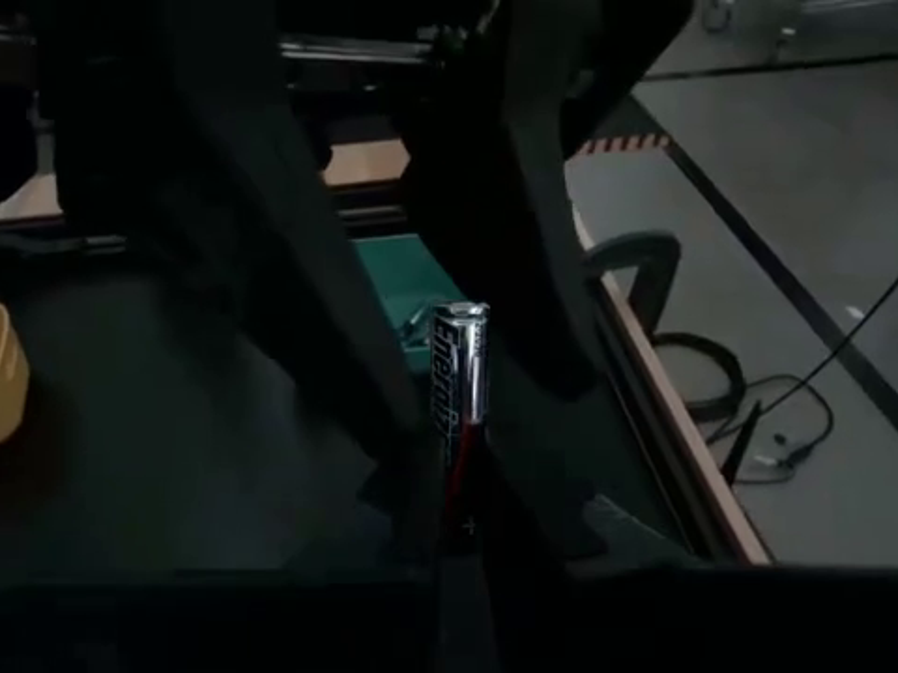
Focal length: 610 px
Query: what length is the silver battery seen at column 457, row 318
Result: about 0.9 inches
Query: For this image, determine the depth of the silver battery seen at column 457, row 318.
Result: about 3.9 inches
